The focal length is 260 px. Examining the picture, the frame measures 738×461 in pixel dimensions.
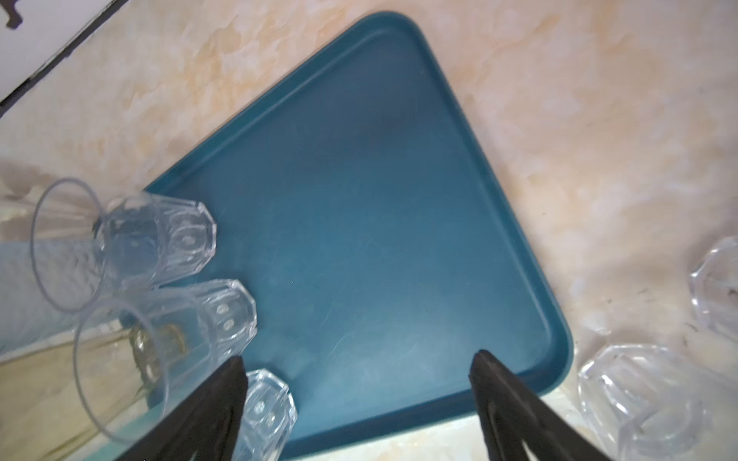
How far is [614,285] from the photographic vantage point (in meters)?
0.163

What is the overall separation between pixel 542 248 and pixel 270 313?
222 millimetres

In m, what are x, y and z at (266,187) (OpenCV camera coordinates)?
(-0.084, -0.029, 0.234)

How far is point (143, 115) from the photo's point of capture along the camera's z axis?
11.22 inches

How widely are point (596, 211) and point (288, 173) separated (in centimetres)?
22.6

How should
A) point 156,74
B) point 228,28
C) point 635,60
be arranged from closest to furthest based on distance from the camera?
point 635,60 → point 228,28 → point 156,74

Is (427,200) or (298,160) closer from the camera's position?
(427,200)

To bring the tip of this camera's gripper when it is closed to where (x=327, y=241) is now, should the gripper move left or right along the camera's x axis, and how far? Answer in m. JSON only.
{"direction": "left", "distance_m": 0.028}

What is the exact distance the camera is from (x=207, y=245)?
0.245 meters

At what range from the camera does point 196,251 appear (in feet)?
0.771

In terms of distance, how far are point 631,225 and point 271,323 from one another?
0.273 meters

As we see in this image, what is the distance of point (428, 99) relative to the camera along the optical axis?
0.631 feet

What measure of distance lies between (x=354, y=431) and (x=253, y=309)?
0.129 m

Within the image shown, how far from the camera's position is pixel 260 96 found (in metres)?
0.231

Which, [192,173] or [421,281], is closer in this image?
[421,281]

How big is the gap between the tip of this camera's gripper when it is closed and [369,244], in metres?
0.117

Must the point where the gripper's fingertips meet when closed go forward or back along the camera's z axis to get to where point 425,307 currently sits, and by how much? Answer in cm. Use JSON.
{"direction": "forward", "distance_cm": 10.0}

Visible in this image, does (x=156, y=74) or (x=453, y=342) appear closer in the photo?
(x=453, y=342)

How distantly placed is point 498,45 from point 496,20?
16mm

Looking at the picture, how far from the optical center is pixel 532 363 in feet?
0.575

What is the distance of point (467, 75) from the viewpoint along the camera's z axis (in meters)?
0.187

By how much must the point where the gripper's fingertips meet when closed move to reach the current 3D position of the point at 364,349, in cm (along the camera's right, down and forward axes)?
(0.3, 4.5, 11.5)

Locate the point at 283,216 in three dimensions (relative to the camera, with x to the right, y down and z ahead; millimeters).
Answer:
(-68, -5, 229)

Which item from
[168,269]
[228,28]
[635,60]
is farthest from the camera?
[228,28]

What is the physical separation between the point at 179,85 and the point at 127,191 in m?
0.130

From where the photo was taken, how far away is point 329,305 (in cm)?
21.8

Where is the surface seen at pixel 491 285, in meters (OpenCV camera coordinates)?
(0.092, 0.041, 0.182)
